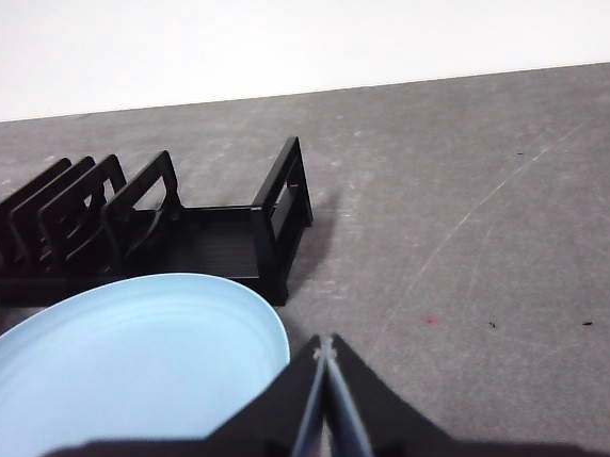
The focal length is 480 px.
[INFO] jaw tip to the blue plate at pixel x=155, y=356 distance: 22.3cm
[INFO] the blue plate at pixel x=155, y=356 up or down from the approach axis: down
